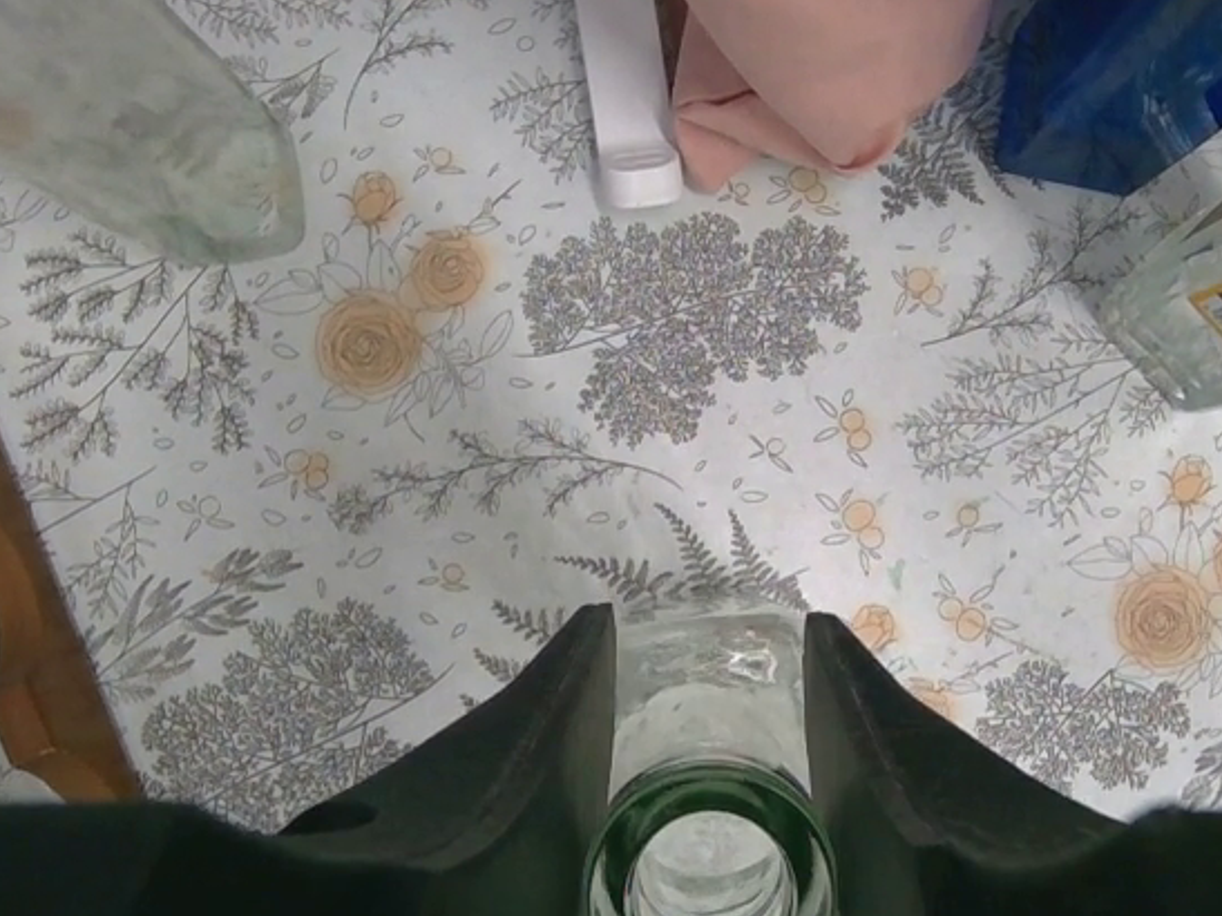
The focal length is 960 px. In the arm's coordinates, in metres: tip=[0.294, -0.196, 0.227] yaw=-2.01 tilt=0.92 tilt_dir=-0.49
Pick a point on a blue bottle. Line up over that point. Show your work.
Blue bottle: pixel (1156, 50)
Going straight down, the gripper lands at: (686, 585)
Gap right in the picture ≈ 0.136 m
Gap up in the picture ≈ 0.161 m
Picture right, in the arm's axes = (cos(yaw), sin(yaw)) = (cos(-2.01), sin(-2.01)) = (-0.425, -0.905)
Picture up, in the arm's axes = (-sin(yaw), cos(yaw)) = (0.905, -0.425)
Move = gap right * picture right + gap up * picture up = 0.136 * (-0.425, -0.905) + 0.161 * (0.905, -0.425) = (0.088, -0.192) m
Goal = tip + move = (0.294, -0.196) + (0.088, -0.192) = (0.382, -0.388) m
Distance to move = sqrt(0.088^2 + (-0.192)^2) = 0.211 m
Already lined up (within 0.02 m)? 0.211 >= 0.02, so no
